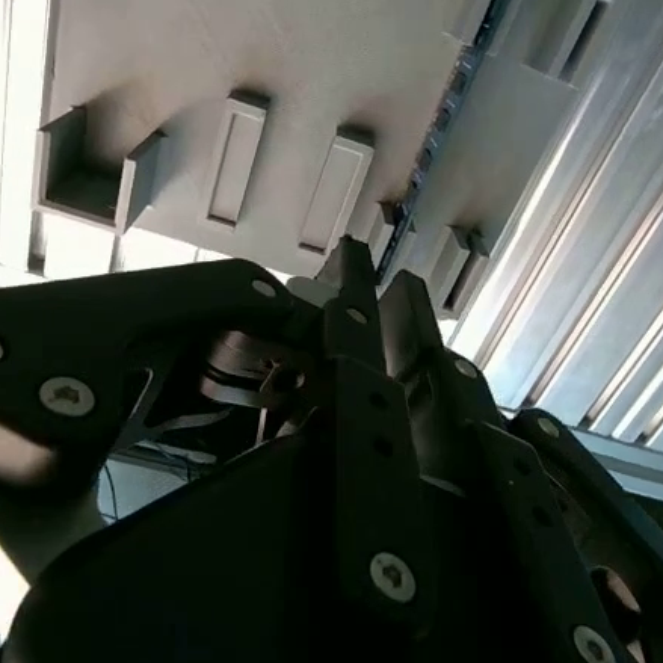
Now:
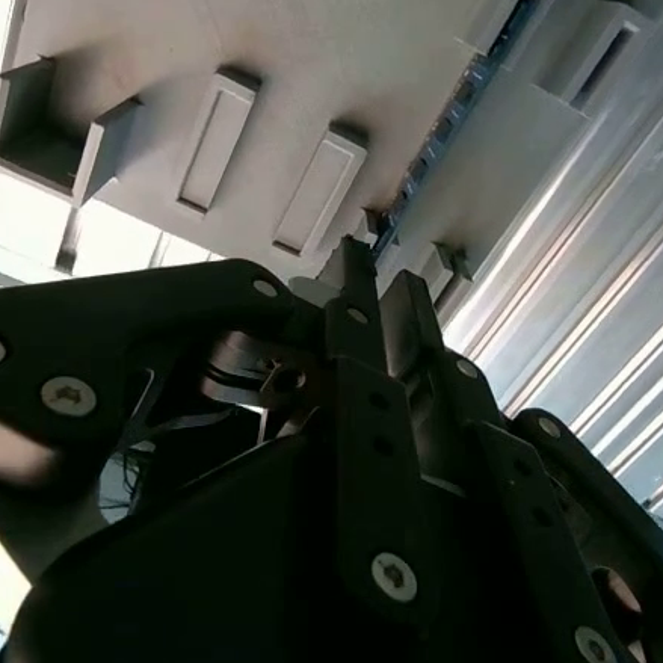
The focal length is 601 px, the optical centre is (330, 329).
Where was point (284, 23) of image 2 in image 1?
[283, 43]
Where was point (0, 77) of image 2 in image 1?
[41, 131]
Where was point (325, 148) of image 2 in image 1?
[335, 152]
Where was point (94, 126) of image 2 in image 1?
[127, 161]
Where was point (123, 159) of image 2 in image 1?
[155, 187]
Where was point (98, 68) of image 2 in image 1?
[124, 110]
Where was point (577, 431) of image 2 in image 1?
[616, 390]
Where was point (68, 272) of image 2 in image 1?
hidden
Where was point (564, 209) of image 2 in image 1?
[572, 174]
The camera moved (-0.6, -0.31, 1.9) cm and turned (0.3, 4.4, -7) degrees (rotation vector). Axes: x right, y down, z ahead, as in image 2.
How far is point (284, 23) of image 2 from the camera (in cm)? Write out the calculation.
Same point in image 1: (283, 43)
Lens distortion: small
With the camera's turn undone = (283, 43) rotated by (-0.3, -4.4, 7) degrees = (272, 39)
Shift in y = 39 - 23 = 16 px
Pixels from centre = 39 - 329 = -290 px
Depth = (focal length * move down - pixels from centre * move ahead) / shift = (601 * (-0.31) - (-290) * 1.9) / 16 = (-186.31 - (-551)) / 16 = 364.69 / 16 = 22.8 cm
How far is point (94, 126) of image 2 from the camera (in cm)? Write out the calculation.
Same point in image 1: (127, 161)
Lens distortion: small
With the camera's turn undone = (127, 161) rotated by (-0.3, -4.4, 7) degrees = (97, 133)
Shift in y = 133 - 126 = 7 px, too small to triangulate
Estimated depth ≈ 20.2 cm
